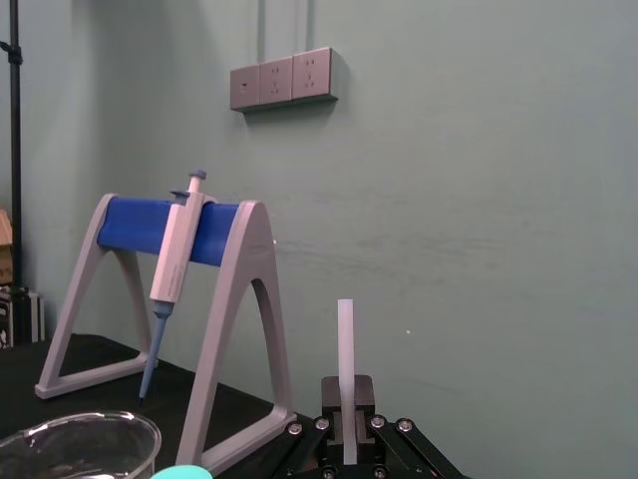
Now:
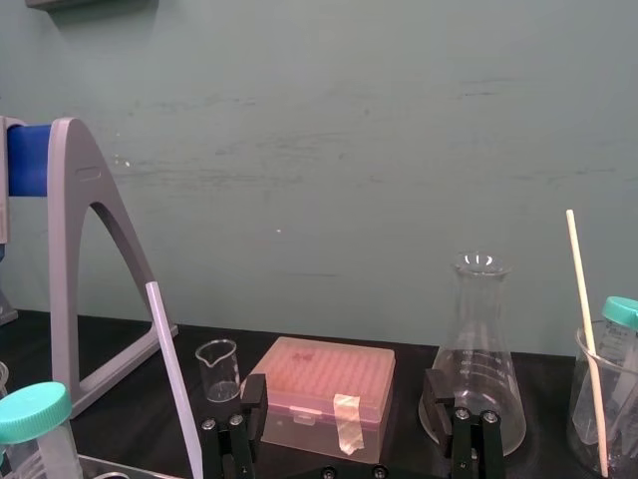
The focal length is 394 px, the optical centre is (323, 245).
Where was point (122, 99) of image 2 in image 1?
[284, 185]
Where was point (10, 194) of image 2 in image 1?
[190, 259]
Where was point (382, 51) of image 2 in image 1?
[552, 165]
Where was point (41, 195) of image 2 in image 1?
[214, 264]
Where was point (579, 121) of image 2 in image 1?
out of view
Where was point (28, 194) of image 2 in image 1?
[204, 261]
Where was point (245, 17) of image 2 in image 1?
[410, 125]
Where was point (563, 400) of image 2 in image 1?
out of view
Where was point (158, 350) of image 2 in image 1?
[273, 439]
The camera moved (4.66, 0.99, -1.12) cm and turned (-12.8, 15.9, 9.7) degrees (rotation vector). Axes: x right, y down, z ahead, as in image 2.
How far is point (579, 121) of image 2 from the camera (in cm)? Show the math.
Match in image 1: out of view, so can't triangulate
Depth by eye ≈ 56.5 cm
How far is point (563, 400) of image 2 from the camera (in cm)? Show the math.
Match in image 1: out of view, so can't triangulate
Depth by eye ≈ 35.9 cm
